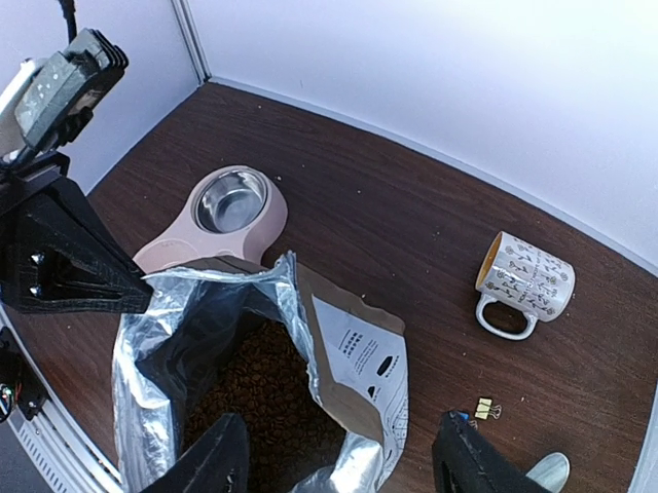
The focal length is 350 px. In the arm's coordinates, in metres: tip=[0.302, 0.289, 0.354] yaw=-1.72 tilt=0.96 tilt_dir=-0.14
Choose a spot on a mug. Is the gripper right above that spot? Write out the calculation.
Mug: at (519, 276)
Spot straight below the gripper: (347, 434)
Offset right in the picture: about 0.220 m
Offset up in the picture: about 0.165 m
Picture right, in the arm's axes = (cos(yaw), sin(yaw)) = (cos(-1.72), sin(-1.72)) = (-0.149, -0.989)
Picture up, in the arm's axes = (-sin(yaw), cos(yaw)) = (0.989, -0.149)
Move = offset right * picture right + offset up * picture up = 0.220 * (-0.149, -0.989) + 0.165 * (0.989, -0.149) = (0.130, -0.242) m
Target = tip + move = (0.302, 0.289) + (0.130, -0.242) = (0.432, 0.047) m
Length of the move = sqrt(0.130^2 + (-0.242)^2) = 0.275 m
Lined up (within 0.02 m)? 0.275 >= 0.02, so no
